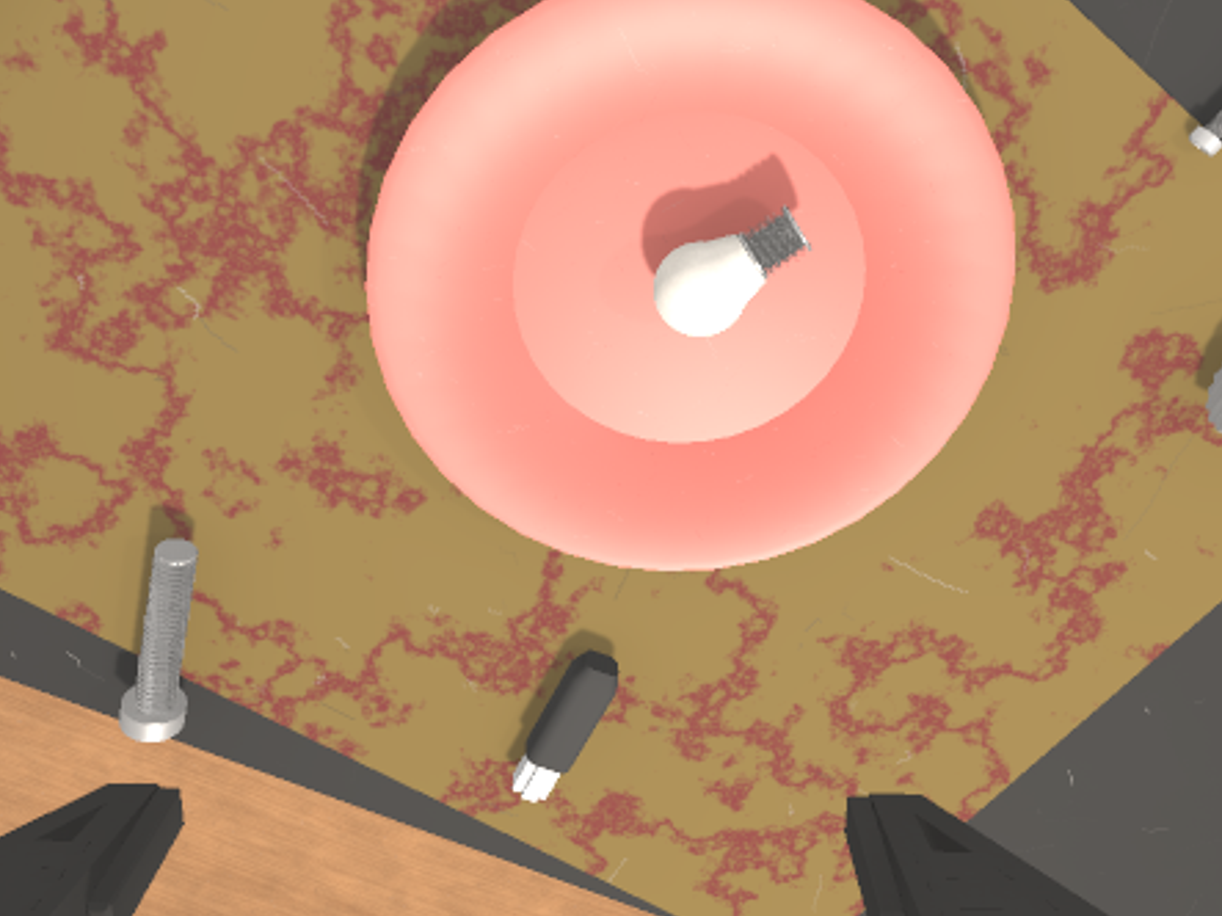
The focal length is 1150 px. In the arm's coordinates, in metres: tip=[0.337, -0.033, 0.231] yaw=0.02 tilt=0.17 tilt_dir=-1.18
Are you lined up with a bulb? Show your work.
Bulb: pixel (724, 274)
Where the gripper would land: (538, 188)
Offset right in the picture ≈ 0.045 m
Offset up in the picture ≈ -0.016 m
Picture right, in the arm's axes = (cos(yaw), sin(yaw)) = (cos(0.02), sin(0.02)) = (1.000, 0.020)
Picture up, in the arm's axes = (-sin(yaw), cos(yaw)) = (-0.020, 1.000)
Move = offset right × picture right + offset up × picture up = 0.045 × (1.000, 0.020) + (-0.016) × (-0.020, 1.000) = (0.045, -0.015) m
New position = tip + move = (0.337, -0.033) + (0.045, -0.015) = (0.382, -0.048) m
Length of the move = √(0.045² + (-0.015)²) = 0.047 m
Lined up (within 0.02 m)? 0.047 ≥ 0.02, so no
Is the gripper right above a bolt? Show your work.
Bolt: pixel (161, 646)
Where the gripper would land: (538, 188)
Offset right in the picture ≈ -0.112 m
Offset up in the picture ≈ -0.134 m
Picture right, in the arm's axes = (cos(yaw), sin(yaw)) = (cos(0.02), sin(0.02)) = (1.000, 0.020)
Picture up, in the arm's axes = (-sin(yaw), cos(yaw)) = (-0.020, 1.000)
Move = offset right × picture right + offset up × picture up = -0.112 × (1.000, 0.020) + (-0.134) × (-0.020, 1.000) = (-0.109, -0.136) m
New position = tip + move = (0.337, -0.033) + (-0.109, -0.136) = (0.228, -0.169) m
Length of the move = √((-0.109)² + (-0.136)²) = 0.174 m
Lined up (within 0.02 m)? 0.174 ≥ 0.02, so no
